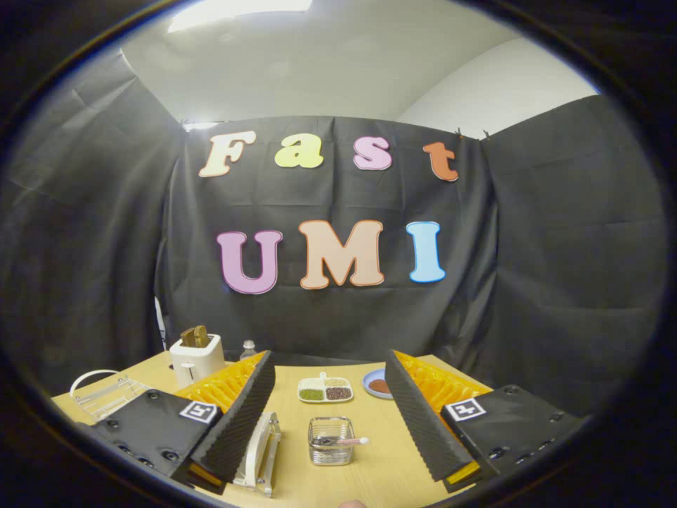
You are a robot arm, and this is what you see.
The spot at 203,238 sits 98 cm from the camera.
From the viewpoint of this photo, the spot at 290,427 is 39 cm away.
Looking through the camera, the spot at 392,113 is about 237 cm away.
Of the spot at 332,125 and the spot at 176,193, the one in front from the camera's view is the spot at 176,193.
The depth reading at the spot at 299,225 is 103 cm.
